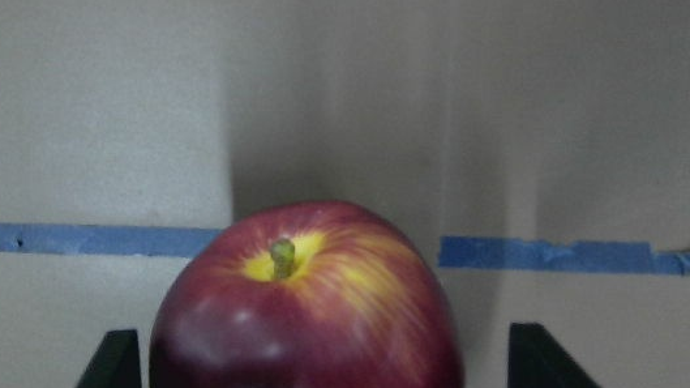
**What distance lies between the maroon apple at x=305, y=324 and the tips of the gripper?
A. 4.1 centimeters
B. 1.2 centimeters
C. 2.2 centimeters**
A. 4.1 centimeters

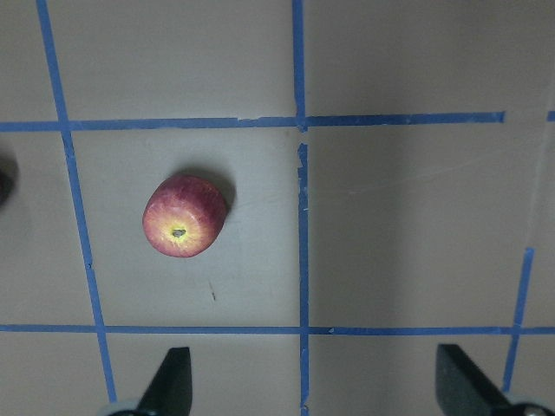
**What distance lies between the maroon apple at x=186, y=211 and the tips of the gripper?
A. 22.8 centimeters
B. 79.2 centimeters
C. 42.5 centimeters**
A. 22.8 centimeters

